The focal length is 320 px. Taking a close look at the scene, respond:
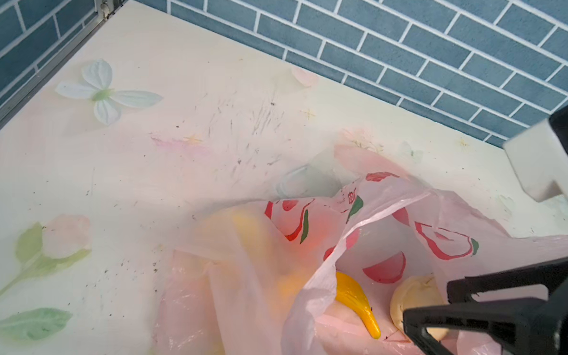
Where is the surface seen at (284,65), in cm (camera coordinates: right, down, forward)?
(0.3, -18.6, 60.3)

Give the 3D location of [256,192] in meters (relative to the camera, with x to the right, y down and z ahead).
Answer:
(-0.034, 0.021, 0.415)

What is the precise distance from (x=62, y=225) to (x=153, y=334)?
0.459 feet

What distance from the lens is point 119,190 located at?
0.368 m

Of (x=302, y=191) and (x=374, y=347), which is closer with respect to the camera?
(x=374, y=347)

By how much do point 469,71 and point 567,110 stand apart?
0.555 meters

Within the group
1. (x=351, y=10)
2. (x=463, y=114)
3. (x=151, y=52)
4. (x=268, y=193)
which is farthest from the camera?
(x=463, y=114)

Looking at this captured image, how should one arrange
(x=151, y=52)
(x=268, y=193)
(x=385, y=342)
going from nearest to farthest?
(x=385, y=342)
(x=268, y=193)
(x=151, y=52)

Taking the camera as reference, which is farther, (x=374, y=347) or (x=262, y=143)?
(x=262, y=143)

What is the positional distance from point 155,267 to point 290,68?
41.5cm

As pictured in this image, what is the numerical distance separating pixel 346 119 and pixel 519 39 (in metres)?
0.327

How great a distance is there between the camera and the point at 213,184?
0.406 metres

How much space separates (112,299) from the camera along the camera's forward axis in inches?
11.75

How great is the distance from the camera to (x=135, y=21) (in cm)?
55.7

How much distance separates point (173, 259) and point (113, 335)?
3.11 inches

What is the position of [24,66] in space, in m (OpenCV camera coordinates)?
(-0.351, -0.139, 0.475)

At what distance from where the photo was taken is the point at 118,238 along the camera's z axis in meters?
0.334

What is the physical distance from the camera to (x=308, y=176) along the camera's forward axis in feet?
1.501

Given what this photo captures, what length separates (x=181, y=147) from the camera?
427 millimetres

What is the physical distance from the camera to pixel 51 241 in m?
0.317

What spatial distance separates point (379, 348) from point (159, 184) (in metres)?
0.296

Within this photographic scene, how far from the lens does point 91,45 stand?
1.630ft

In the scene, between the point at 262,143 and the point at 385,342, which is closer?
the point at 385,342
